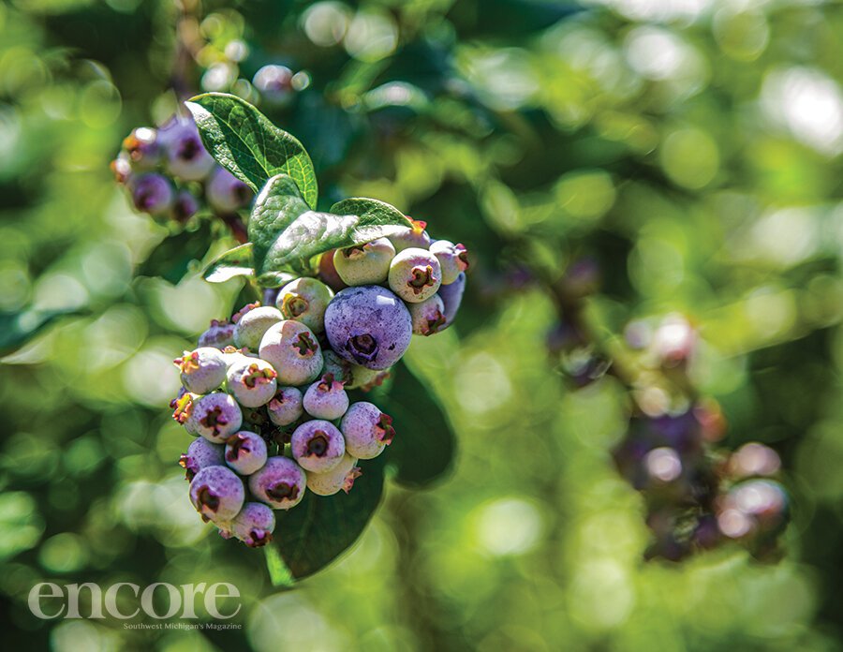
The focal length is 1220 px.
[request] Between the green leaf at (332, 233) and the blueberry cluster at (306, 379), what's the distance (cm)? No need to be exact. Format: JSON
[reply] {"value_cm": 3}
[request] Length of the straight line joining the point at (138, 171) and the point at (317, 227) (cm)? No need to be exact. Format: JSON
[reply] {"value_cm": 8}
[request] Do you think the blueberry cluster at (306, 379) or the point at (138, 171) is closer to the camera? Format: JSON
[reply] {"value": "blueberry cluster at (306, 379)"}
[request] What's the camera depth reading for the green leaf at (332, 233) (cm)? No need to be exact. Format: JSON
[reply] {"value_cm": 19}
[request] Give me the depth of the point at (317, 227). (Unit: cm) No need to be exact. Format: JSON
[reply] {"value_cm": 19}
[request] What's the distance to the point at (332, 420) from the camera position (cm)? No need to be exact. Format: JSON
[reply] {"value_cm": 20}
[request] What's the distance from my viewpoint to the point at (271, 376) (cm)? No need to be exact. Format: JSON
[reply] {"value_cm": 20}
